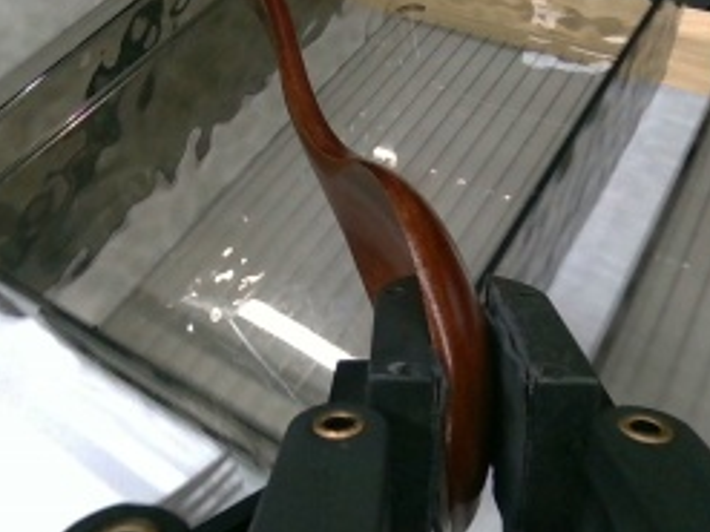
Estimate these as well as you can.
Pixel x=375, y=79 lies at roughly 0.32 metres from the camera.
Of pixel x=53, y=444 and pixel x=406, y=355, the more remote from the camera is pixel x=53, y=444.
Looking through the camera, pixel x=449, y=96 is about 0.30 metres away.
Pixel x=142, y=438 lies at roughly 0.22 metres from the camera.
